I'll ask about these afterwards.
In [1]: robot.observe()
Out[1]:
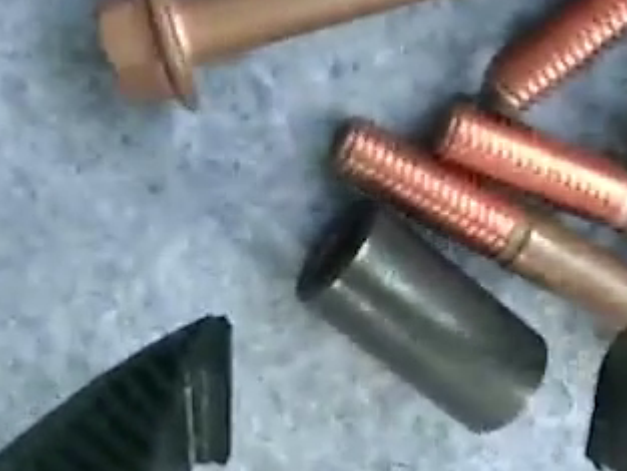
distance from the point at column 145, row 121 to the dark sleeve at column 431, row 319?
Roughly 5.1 cm
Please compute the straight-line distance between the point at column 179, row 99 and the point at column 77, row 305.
Roughly 4.0 cm
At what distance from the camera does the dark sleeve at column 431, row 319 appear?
Roughly 13.6 cm
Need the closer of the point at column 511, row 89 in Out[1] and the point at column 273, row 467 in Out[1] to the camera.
The point at column 511, row 89 in Out[1]
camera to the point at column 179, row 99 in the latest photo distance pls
Roughly 11.9 cm
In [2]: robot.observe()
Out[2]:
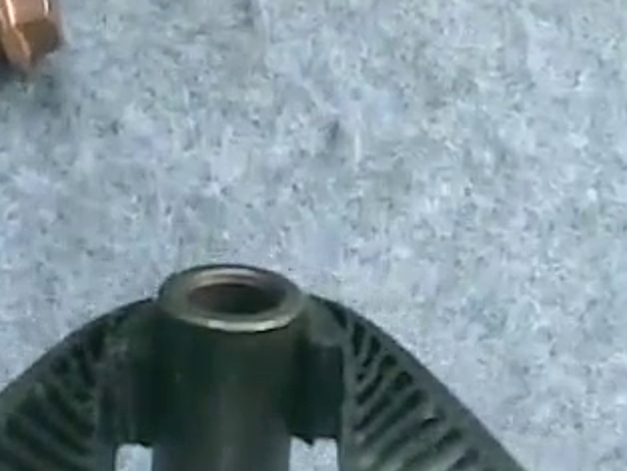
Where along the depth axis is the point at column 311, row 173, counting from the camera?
Roughly 16.4 cm
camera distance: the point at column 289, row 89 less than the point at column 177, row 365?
No
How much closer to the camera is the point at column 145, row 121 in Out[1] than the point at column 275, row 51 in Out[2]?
3.4 cm
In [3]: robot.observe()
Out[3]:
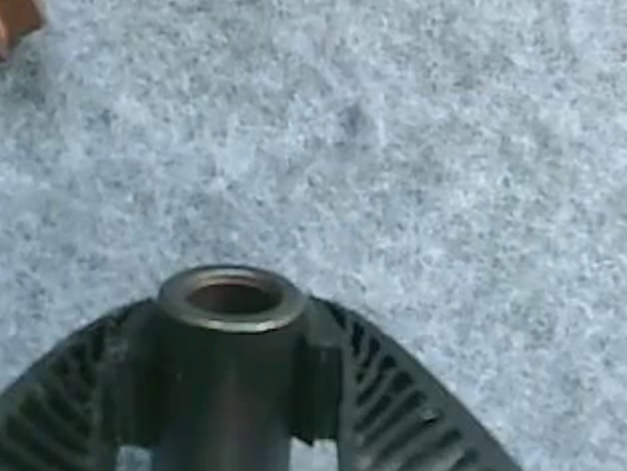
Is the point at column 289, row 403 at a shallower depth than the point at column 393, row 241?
Yes
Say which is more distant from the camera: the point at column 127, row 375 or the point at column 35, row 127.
The point at column 35, row 127
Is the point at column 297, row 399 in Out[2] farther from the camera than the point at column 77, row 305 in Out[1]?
No
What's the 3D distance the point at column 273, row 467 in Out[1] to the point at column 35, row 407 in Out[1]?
Roughly 3.9 cm
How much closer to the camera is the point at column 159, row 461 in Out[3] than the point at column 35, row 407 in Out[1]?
3.2 cm
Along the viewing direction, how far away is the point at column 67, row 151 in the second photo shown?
Roughly 15.7 cm
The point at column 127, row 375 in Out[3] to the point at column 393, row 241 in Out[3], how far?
Roughly 5.2 cm
